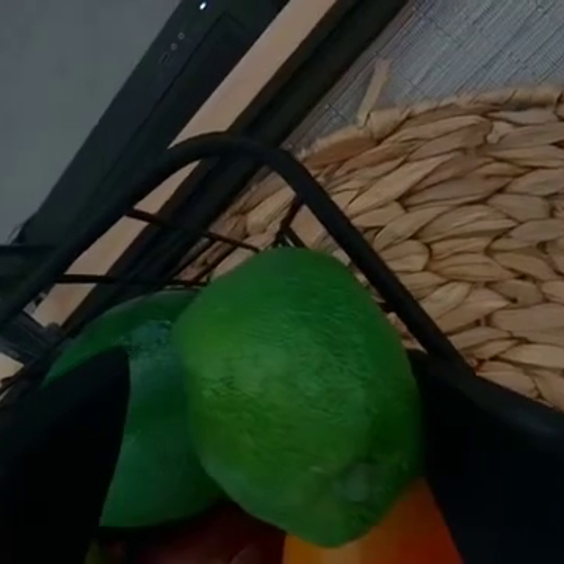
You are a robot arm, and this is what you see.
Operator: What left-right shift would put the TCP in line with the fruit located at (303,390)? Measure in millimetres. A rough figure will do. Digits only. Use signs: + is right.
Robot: +2
